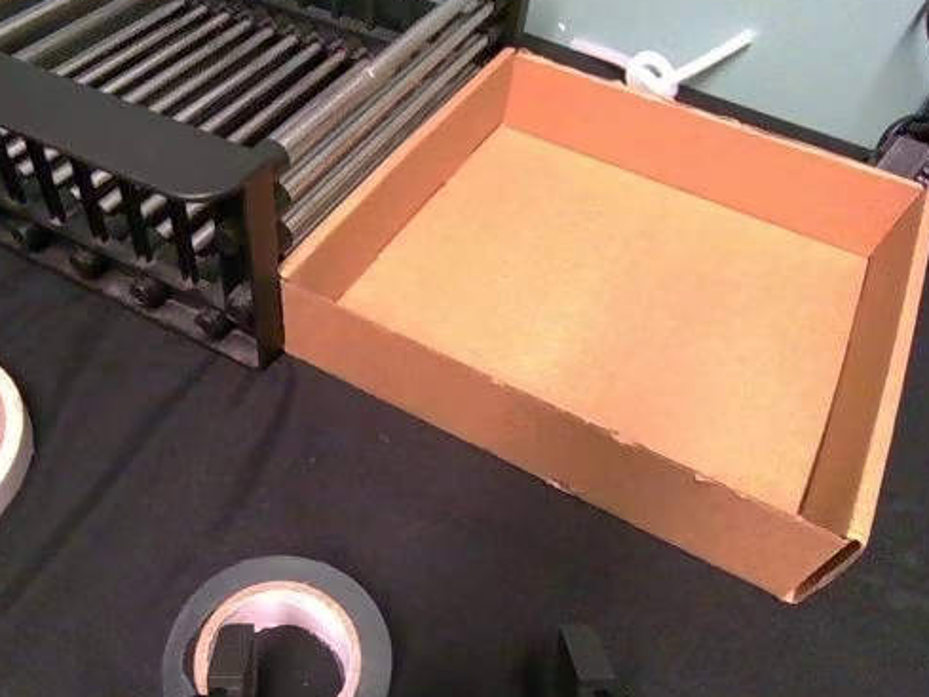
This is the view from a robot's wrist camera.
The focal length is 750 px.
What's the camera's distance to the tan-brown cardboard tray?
317 mm
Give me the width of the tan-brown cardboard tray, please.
201 mm
